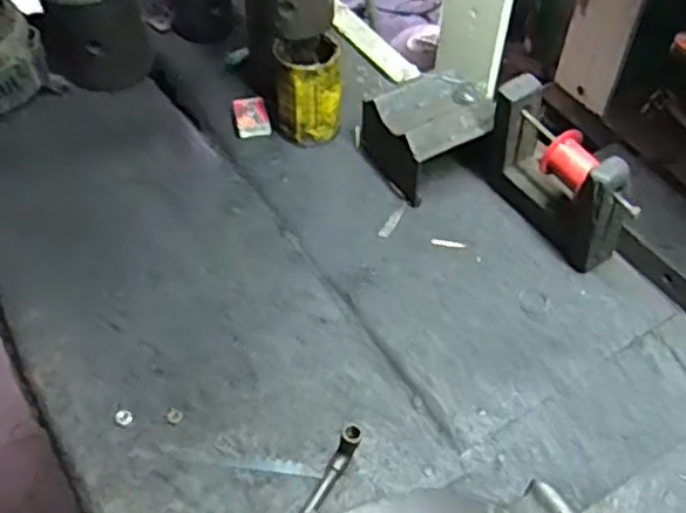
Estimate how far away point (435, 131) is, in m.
0.819
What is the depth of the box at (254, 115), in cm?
91.0
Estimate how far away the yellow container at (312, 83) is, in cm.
88.2
